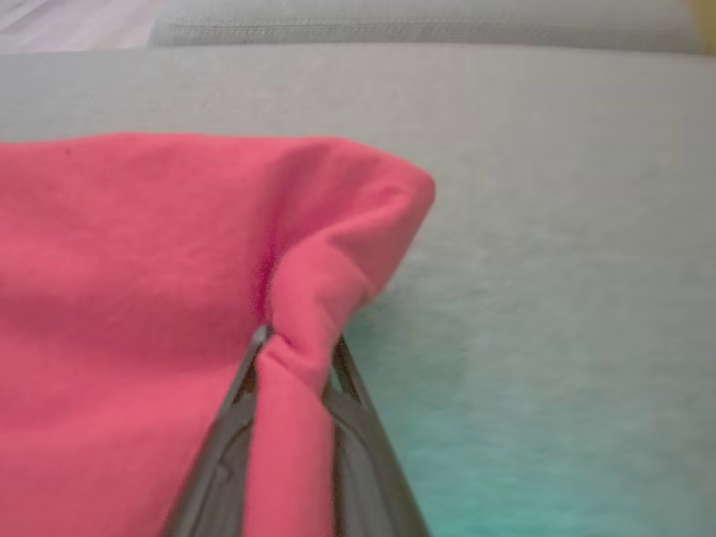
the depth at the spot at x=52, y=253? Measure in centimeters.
9.6
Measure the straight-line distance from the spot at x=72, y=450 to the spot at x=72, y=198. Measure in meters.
0.058
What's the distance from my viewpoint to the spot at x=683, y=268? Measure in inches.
5.8
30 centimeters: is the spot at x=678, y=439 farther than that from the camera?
Nope.
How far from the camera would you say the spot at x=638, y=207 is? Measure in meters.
0.166
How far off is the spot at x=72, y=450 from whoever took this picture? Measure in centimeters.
8.0
